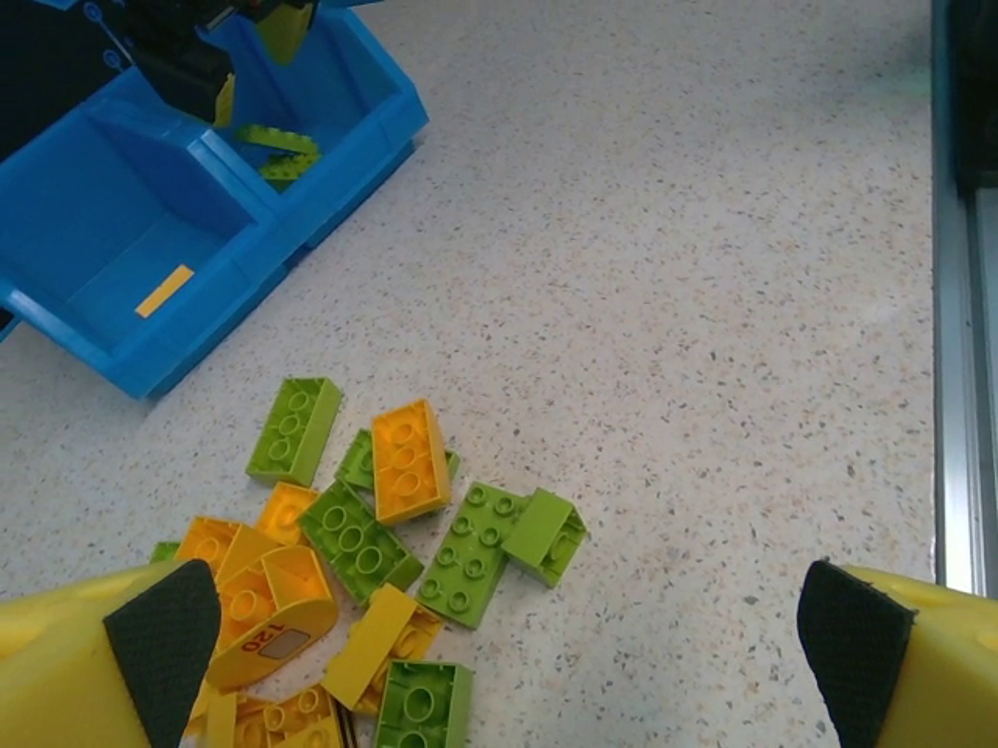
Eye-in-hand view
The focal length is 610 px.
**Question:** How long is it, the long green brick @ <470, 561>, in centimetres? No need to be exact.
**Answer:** 6 centimetres

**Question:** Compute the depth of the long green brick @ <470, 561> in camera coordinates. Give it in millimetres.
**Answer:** 279 millimetres

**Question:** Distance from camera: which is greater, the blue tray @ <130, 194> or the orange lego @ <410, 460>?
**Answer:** the blue tray

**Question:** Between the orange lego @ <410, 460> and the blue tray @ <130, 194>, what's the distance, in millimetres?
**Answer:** 430 millimetres

